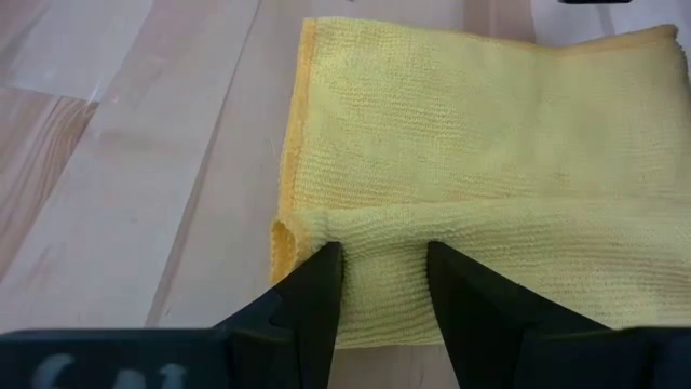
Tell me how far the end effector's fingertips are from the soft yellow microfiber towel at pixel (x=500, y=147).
0.064 metres
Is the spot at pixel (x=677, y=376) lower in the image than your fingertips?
yes
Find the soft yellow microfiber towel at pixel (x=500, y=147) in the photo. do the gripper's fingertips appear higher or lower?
lower
